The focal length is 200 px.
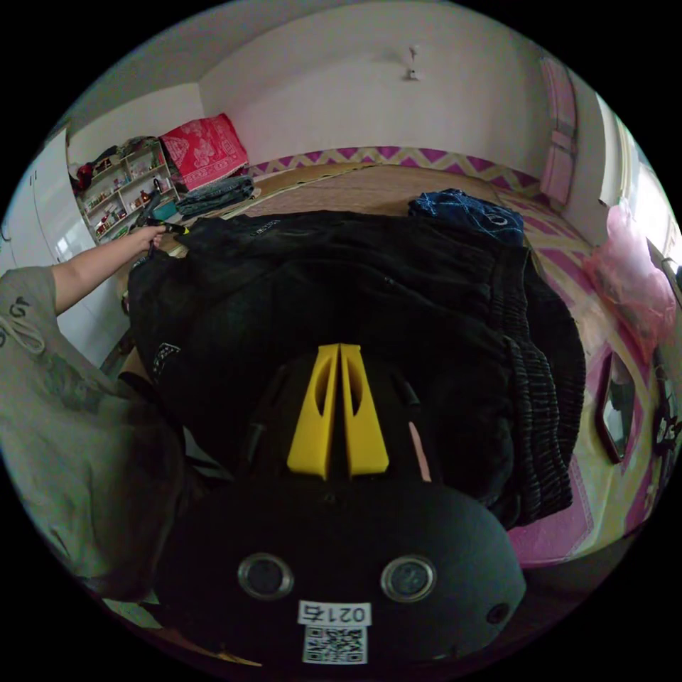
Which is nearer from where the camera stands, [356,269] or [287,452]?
[287,452]

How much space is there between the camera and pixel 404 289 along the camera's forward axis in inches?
7.98

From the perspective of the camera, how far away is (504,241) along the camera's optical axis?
1.076 feet

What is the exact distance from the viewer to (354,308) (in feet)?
0.683

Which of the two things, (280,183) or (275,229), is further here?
(280,183)

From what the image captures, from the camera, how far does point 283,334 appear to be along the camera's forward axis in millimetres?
218

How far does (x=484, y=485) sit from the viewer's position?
10.7 centimetres

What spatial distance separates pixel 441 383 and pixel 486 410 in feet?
0.157

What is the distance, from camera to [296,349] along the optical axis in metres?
0.207

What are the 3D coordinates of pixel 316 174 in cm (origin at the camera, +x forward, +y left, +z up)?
(118.0, 20.5, 129.2)

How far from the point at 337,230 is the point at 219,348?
0.342 m

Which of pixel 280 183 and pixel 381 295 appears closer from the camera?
pixel 381 295

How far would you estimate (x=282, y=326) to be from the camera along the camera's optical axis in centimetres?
22.2

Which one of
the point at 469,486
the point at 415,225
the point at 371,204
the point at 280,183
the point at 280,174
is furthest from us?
the point at 280,174

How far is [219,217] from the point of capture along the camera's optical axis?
0.709 m

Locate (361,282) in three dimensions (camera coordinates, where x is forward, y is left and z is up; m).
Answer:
(0.215, -0.019, 0.071)

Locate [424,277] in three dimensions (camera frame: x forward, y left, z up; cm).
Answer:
(23.9, -10.4, 9.0)

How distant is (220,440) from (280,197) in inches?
39.33

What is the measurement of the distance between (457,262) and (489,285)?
8.0cm

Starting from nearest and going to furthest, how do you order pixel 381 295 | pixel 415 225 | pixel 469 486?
pixel 469 486 < pixel 381 295 < pixel 415 225

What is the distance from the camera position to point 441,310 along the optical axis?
186mm

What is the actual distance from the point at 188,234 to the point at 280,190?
0.562 metres

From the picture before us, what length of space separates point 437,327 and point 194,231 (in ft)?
3.134
